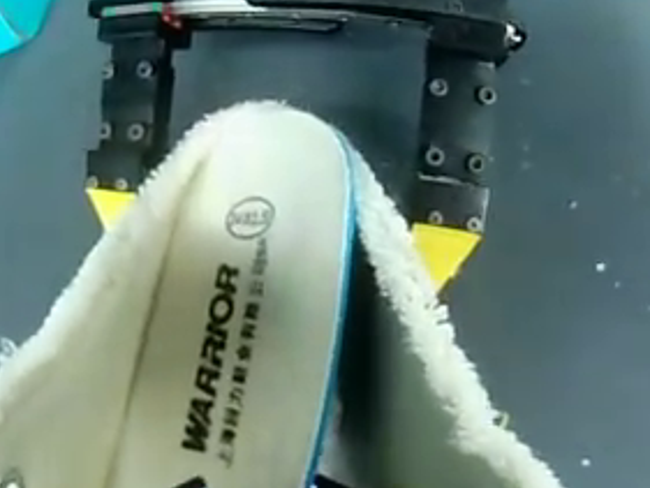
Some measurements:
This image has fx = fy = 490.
Input: Tell me the distance between the camera and point column 496, row 338.
Output: In camera coordinates, point column 496, row 338 has a depth of 163 mm.
Input: Does the camera see point column 3, row 82 at a greater distance than point column 84, row 244? Yes or no?
Output: yes
Input: Along the viewing direction, how far away is point column 190, row 158?
Output: The distance between the lens and point column 190, row 158 is 136 mm.
Input: point column 142, row 213 further from lens than point column 632, row 403
Yes or no?
Output: no
